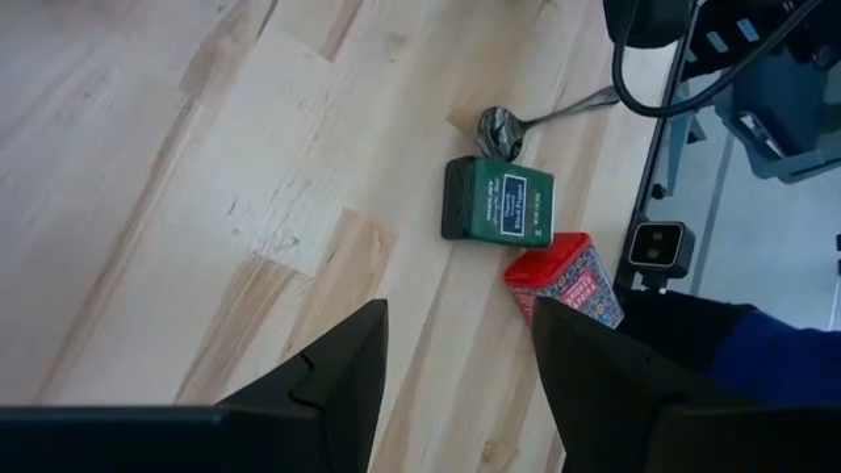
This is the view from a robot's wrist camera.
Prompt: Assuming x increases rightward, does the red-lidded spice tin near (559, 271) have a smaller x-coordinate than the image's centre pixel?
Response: no

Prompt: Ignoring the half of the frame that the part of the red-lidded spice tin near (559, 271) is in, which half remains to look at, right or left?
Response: left

